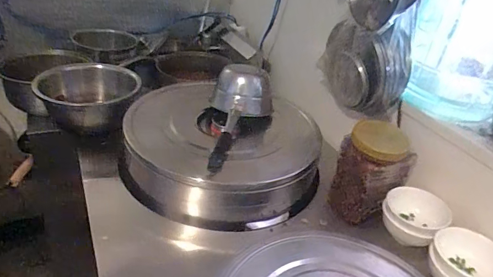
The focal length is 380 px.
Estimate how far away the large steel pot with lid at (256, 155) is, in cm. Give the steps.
Endpoints: (121, 157), (320, 155)
Actual size ≈ 43.7 cm
Size in pixels = √((320 − 121)² + (157 − 155)²) = 199 px
Depth = focal length × actual size ÷ size in pixels = 380 × 43.7 ÷ 199 = 83.4 cm
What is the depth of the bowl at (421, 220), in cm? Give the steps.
Endpoints: (382, 217), (452, 217)
Actual size ≈ 13.6 cm
Size in pixels = 452 − 382 = 70 px
Depth = focal length × actual size ÷ size in pixels = 380 × 13.6 ÷ 70 = 73.8 cm
